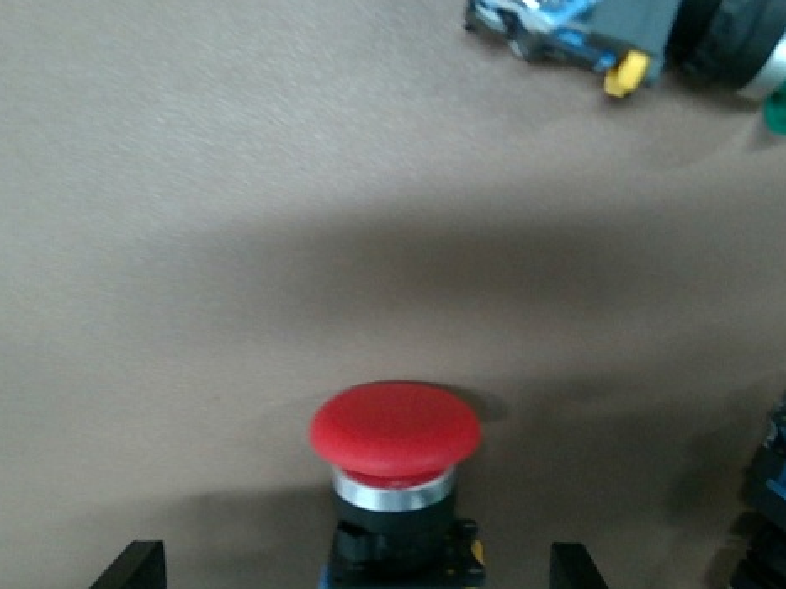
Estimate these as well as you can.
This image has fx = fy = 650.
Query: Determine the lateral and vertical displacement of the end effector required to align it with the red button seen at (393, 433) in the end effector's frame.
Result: Jog 9 millimeters right and 35 millimeters up.
